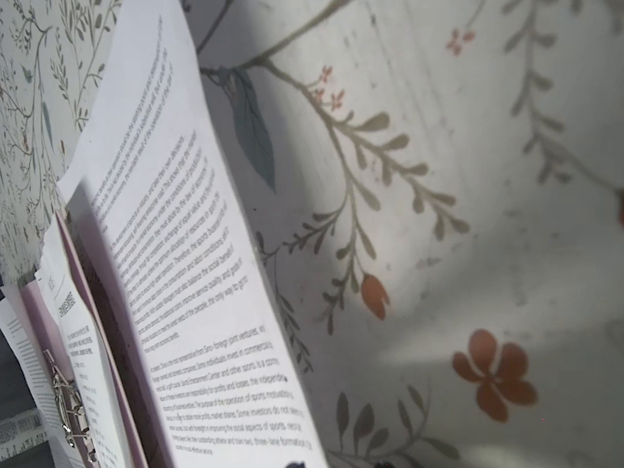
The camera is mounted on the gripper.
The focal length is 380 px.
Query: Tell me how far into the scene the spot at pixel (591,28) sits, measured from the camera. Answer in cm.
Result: 5.4 centimeters.
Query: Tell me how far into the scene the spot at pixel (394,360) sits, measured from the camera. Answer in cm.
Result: 9.0 centimeters.
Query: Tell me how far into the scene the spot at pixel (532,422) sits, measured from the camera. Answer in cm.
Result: 6.7 centimeters.
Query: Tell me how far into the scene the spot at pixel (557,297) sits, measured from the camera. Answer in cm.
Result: 6.2 centimeters.
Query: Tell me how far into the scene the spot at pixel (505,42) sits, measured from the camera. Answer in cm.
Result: 6.3 centimeters.
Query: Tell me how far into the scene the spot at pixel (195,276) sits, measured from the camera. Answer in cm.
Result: 15.4 centimeters.
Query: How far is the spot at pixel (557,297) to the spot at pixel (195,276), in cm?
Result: 12.8 centimeters.
